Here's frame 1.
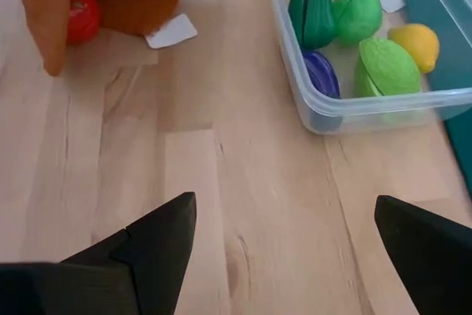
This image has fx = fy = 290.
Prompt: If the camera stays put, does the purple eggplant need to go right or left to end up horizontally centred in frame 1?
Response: Left

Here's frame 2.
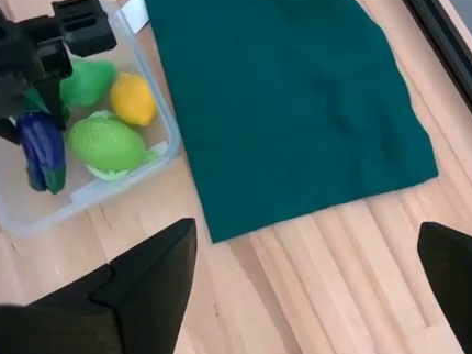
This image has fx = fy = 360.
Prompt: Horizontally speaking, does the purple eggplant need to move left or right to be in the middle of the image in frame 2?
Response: Right

